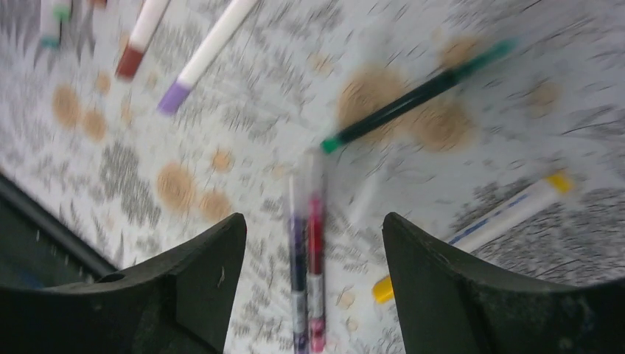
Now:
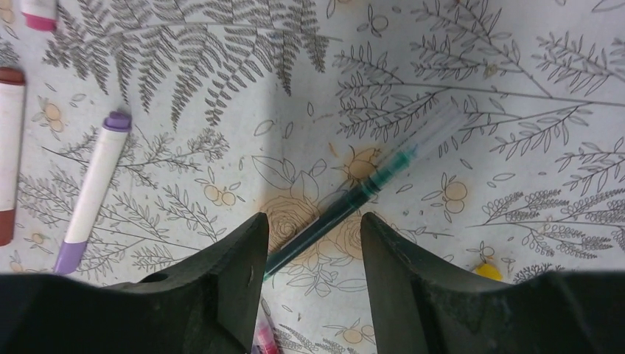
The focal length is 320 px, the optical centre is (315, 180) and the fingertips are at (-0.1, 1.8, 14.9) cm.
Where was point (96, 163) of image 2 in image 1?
[228, 13]
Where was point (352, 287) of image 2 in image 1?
[412, 179]
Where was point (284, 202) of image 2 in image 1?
[373, 81]
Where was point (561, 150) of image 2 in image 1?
out of view
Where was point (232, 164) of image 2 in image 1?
[339, 39]
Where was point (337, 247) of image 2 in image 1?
[411, 133]
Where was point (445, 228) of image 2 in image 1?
[521, 133]
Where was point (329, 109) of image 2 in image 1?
[441, 1]
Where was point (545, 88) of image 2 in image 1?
out of view
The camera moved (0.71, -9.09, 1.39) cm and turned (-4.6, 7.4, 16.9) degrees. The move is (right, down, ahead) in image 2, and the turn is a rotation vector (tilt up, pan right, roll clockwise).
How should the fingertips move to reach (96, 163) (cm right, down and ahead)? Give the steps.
Match in image 1: (228, 13)
Lens distortion: small
With the camera's turn undone = (228, 13) rotated by (4.6, -7.4, -16.9) degrees = (123, 11)
Parallax in y = 11 − 163 = -152 px
Pixels from centre = 11 − 180 = -169 px
Depth = (focal length × move down − pixels from centre × move ahead) ÷ parallax = (320 × (-9.09) − (-169) × 1.39) ÷ (-152) = (-2908.8 − (-234.91)) ÷ (-152) = -2673.89 ÷ (-152) = 17.6 cm
Right of the camera ≈ -12.2 cm
Down from the camera ≈ -1.0 cm
From the fingertips = (right, down, depth) − fingertips = (-12.2, -1.0, 17.6) − (-0.1, 1.8, 14.9) = (-12.1, -2.8, 2.7) cm
Is that point where the fingertips would close? no
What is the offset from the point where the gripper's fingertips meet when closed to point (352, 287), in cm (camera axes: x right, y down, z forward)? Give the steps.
Match in image 1: (412, 179)
Lens distortion: small
With the camera's turn undone = (412, 179) rotated by (4.6, -7.4, -16.9) degrees = (361, 132)
Parallax in y = 132 − 287 = -155 px
Pixels from centre = 132 − 180 = -48 px
Depth = (focal length × move down − pixels from centre × move ahead) ÷ parallax = (320 × (-9.09) − (-48) × 1.39) ÷ (-155) = (-2908.8 − (-66.72)) ÷ (-155) = -2842.08 ÷ (-155) = 18.3 cm
Right of the camera = (x − centre x) × depth ÷ focal length = (352 − 315) × 18.3 ÷ 320 = 2.1 cm
Down from the camera = (y − centre y) × depth ÷ focal length = (287 − 180) × 18.3 ÷ 320 = 6.1 cm
From the fingertips = (right, down, depth) − fingertips = (2.1, 6.1, 18.3) − (-0.1, 1.8, 14.9) = (2.2, 4.3, 3.4) cm
Is that point where the fingertips would close? no
